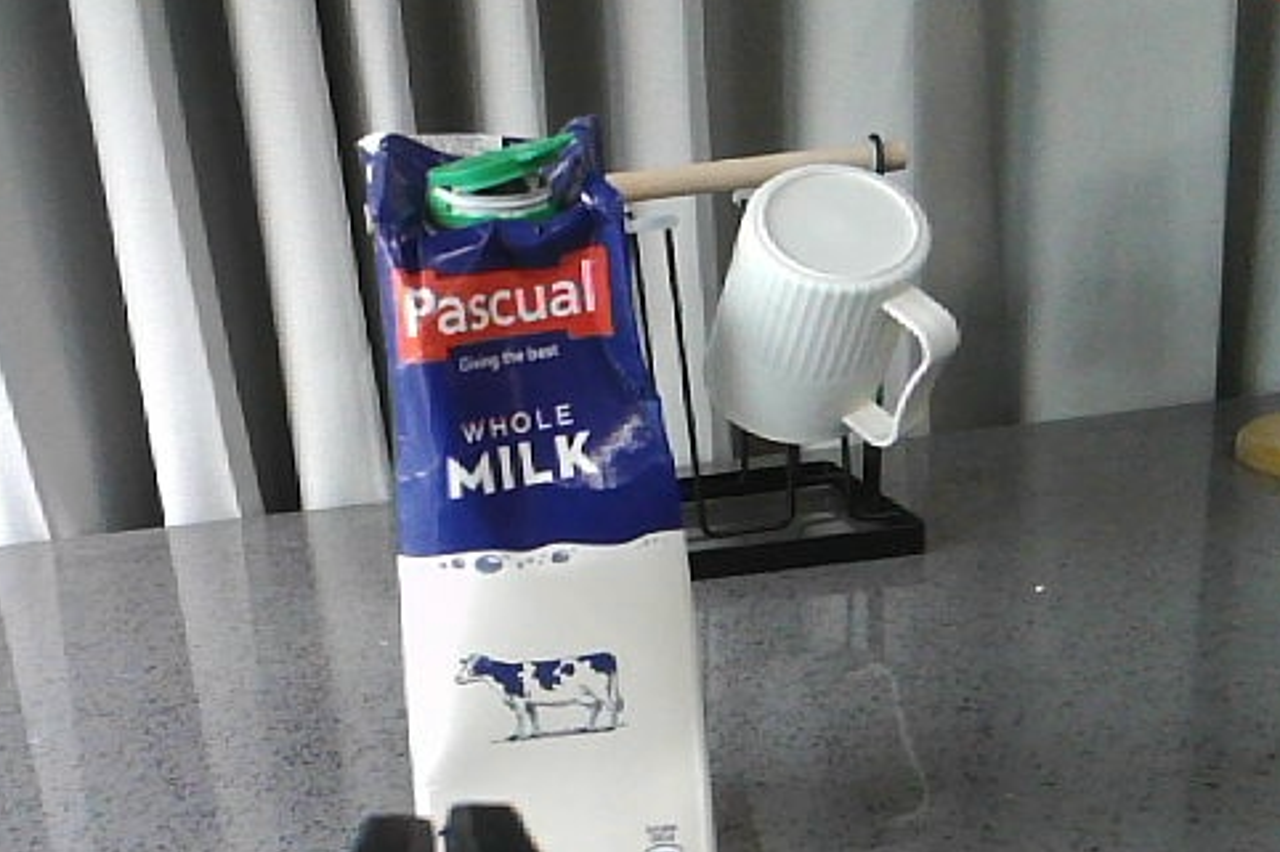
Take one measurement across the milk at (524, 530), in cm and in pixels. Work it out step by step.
Actual span ~ 6.6 cm
Endpoints: (396, 541), (682, 517)
Span in the image = sqrt((682 - 396)**2 + (541 - 517)**2) = 287 px
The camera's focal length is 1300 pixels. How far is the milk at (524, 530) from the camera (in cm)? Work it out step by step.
Depth = focal length * actual span / span in the image = 1300 * 6.6 / 287 = 29.9 cm
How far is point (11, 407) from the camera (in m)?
0.736
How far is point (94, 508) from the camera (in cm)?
77.9
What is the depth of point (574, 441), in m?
0.296
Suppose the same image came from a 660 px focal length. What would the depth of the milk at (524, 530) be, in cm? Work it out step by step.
Depth = focal length * actual span / span in the image = 660 * 6.6 / 287 = 15.2 cm
